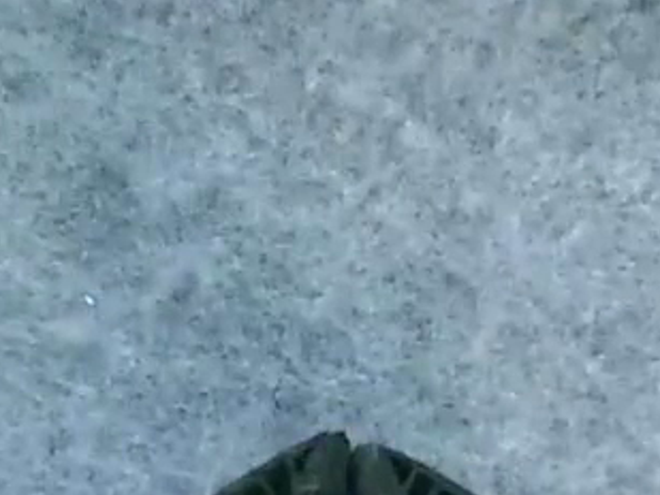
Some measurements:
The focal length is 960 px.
From the viewpoint of this photo, point (43, 380) is 169 millimetres away.
Point (573, 242) sits 162 millimetres from the camera.
The distance from the camera to point (409, 229) comes out to 166 millimetres.
In the real scene, point (438, 73) and point (43, 380) are separated by 85 millimetres, point to point.
Looking through the camera, point (614, 199) is about 162 millimetres away.
The scene depth at point (255, 359) is 165 millimetres.
Point (438, 73) lies at roughly 169 millimetres from the camera.
